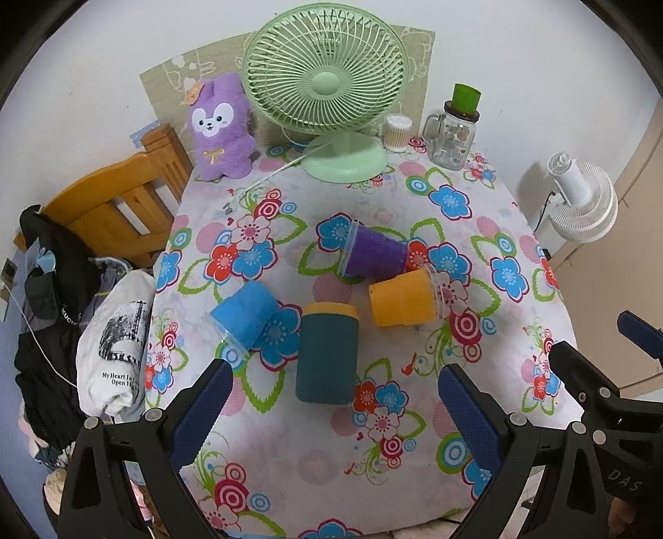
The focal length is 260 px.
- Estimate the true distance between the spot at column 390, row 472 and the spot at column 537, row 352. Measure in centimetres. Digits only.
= 28.1
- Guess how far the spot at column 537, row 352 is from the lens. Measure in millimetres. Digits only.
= 293
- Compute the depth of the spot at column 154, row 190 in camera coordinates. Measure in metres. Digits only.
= 0.541
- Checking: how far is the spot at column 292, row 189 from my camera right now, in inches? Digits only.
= 17.7
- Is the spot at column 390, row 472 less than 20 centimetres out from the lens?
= Nope
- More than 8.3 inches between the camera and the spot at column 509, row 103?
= Yep
